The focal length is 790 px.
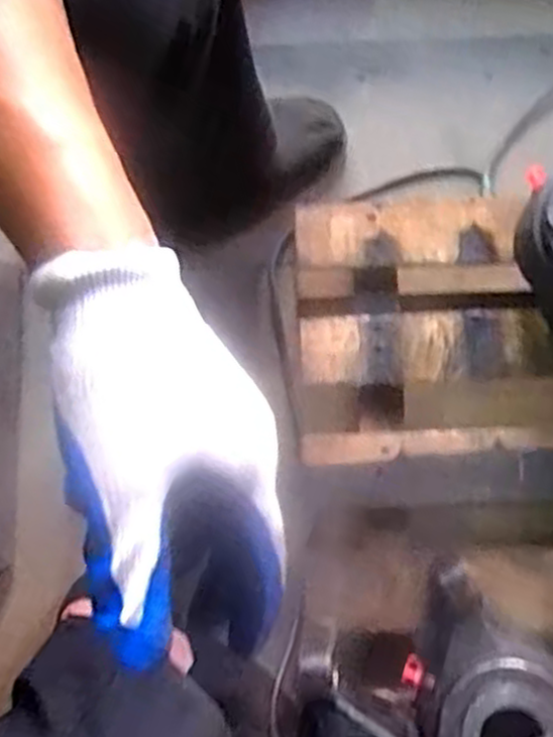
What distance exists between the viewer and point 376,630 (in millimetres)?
659

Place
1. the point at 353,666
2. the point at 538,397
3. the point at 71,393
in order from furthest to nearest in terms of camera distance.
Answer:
the point at 538,397
the point at 353,666
the point at 71,393

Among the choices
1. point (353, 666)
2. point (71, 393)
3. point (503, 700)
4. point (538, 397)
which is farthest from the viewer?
point (538, 397)

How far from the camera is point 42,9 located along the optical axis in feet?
1.004

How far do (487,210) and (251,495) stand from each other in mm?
459

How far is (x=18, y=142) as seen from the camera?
289 mm

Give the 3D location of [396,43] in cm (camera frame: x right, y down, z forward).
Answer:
(12.9, -35.3, 81.2)

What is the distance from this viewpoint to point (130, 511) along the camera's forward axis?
27.8 centimetres

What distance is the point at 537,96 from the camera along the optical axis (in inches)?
31.09

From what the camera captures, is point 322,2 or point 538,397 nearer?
point 538,397

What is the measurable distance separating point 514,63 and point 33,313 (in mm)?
563

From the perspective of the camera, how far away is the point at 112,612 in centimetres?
28.5

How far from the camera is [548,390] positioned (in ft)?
2.444

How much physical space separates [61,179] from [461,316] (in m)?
0.474

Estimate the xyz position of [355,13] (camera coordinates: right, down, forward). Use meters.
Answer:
(0.087, -0.391, 0.822)

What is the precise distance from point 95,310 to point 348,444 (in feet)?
1.469

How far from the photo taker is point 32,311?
80.7 centimetres

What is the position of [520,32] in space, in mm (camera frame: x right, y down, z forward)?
(265, -365, 801)

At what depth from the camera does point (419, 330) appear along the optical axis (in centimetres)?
67.7

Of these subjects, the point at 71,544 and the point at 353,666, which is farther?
the point at 71,544

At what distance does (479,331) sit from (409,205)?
0.131 meters

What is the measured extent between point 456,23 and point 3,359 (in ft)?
1.930
